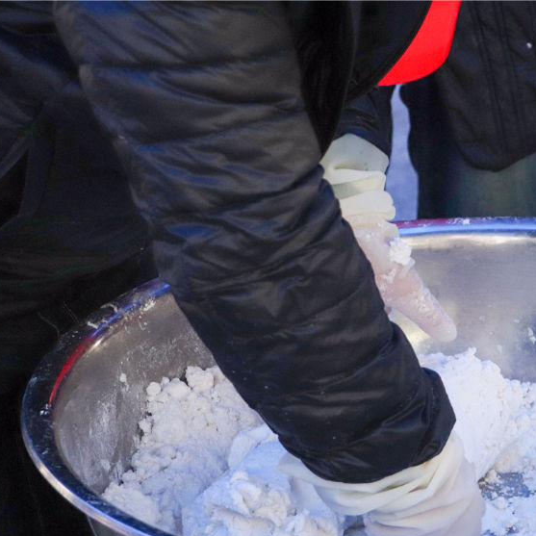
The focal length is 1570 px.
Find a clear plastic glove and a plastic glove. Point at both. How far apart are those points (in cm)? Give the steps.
Clear plastic glove: pixel (411, 511), depth ≈ 111.3 cm
Plastic glove: pixel (379, 233), depth ≈ 125.9 cm
Offset in the image plane ≈ 21.0 cm
Depth offset = 125.9 - 111.3 = 14.6 cm
Distance = √(offset in the image plane² + depth offset²) = √(21.0² + 14.6²) = 25.6 cm
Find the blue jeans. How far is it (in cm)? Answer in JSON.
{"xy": [478, 183], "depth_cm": 183.1}
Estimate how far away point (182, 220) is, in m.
0.960
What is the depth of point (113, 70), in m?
0.935
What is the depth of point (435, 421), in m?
1.082
